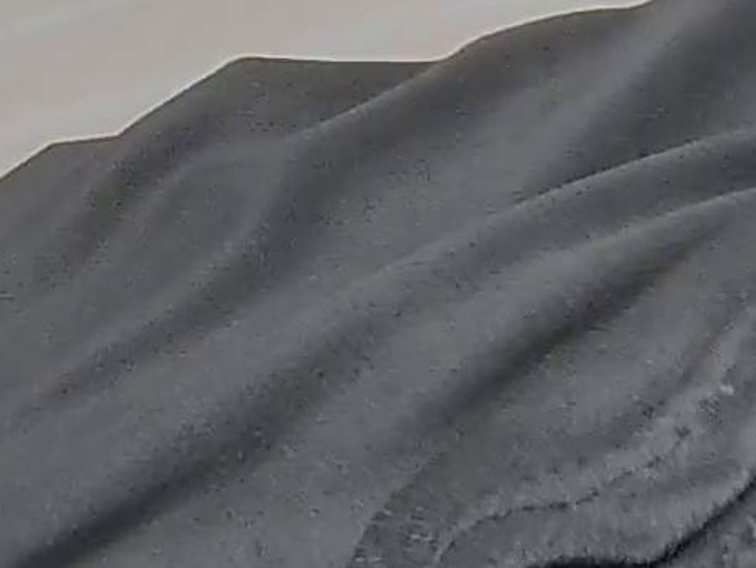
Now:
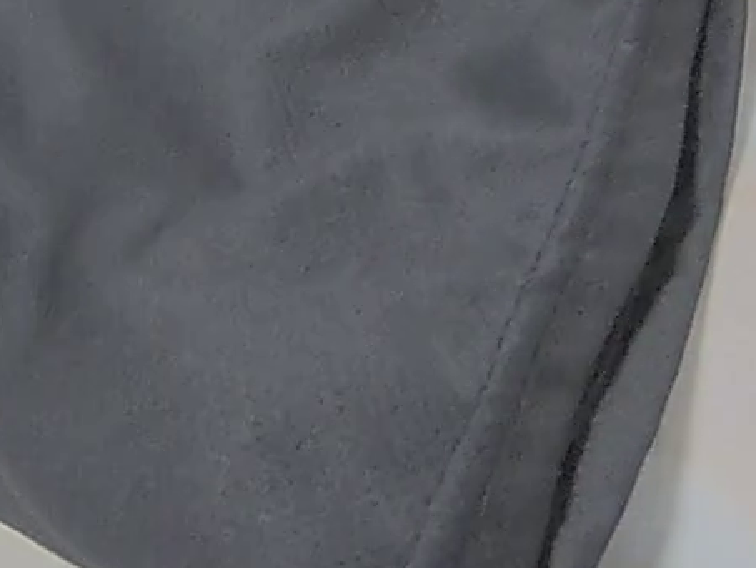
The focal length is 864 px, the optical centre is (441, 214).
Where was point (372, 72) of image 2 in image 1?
out of view
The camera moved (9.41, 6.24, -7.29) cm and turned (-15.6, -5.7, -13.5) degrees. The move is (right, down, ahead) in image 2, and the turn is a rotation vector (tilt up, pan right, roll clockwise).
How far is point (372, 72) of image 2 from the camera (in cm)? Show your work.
In image 1: out of view, so can't triangulate
Depth ≈ 16.7 cm
